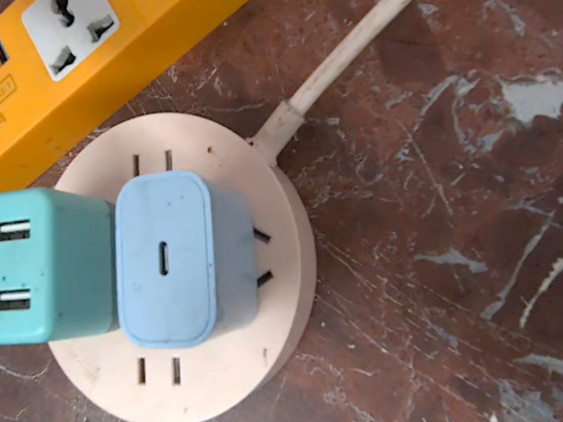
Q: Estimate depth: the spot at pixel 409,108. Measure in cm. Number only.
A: 19.9
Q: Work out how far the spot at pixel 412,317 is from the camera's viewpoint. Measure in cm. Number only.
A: 19.3
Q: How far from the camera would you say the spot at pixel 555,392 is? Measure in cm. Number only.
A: 18.3
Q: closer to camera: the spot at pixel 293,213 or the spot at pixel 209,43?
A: spot at pixel 293,213
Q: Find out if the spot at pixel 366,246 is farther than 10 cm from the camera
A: Yep.
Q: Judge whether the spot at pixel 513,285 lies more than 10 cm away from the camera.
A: Yep.
